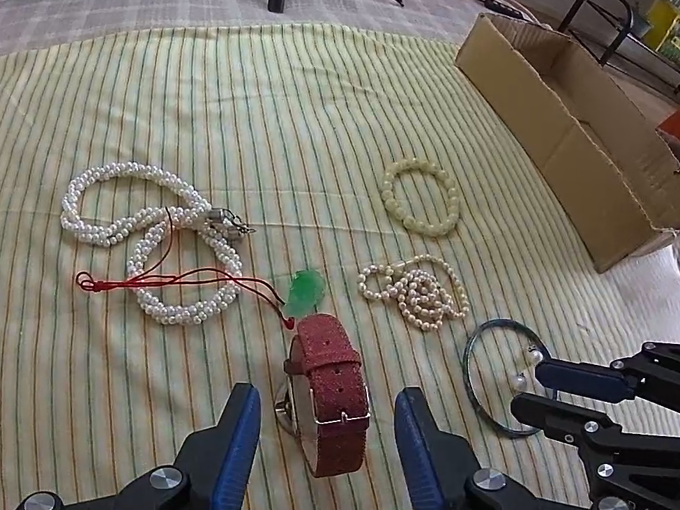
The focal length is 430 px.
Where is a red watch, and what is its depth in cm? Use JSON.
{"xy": [323, 403], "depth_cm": 14.3}
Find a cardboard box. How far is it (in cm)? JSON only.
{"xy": [614, 176], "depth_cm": 24.8}
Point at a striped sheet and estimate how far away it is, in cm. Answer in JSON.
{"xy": [21, 363], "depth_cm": 16.0}
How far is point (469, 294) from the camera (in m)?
0.243
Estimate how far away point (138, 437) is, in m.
0.164
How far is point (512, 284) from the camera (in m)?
0.256
